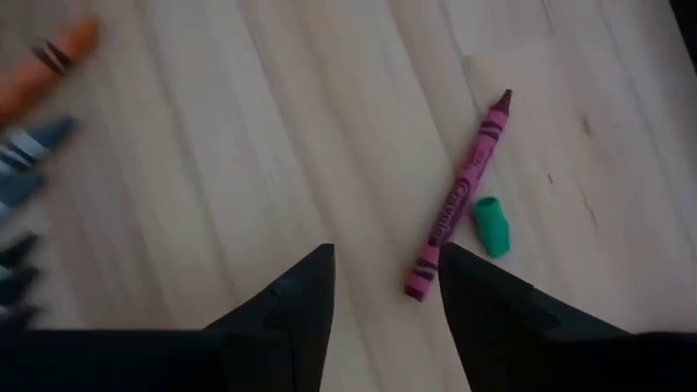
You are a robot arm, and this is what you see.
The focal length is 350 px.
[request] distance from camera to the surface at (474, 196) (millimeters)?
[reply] 144 millimeters
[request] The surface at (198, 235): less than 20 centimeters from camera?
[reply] yes
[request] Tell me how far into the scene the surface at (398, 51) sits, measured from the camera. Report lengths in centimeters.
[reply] 14.5 centimeters
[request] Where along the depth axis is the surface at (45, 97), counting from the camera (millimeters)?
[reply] 125 millimeters
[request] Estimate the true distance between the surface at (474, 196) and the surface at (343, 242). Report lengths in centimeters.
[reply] 5.7 centimeters
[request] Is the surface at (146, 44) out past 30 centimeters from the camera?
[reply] no
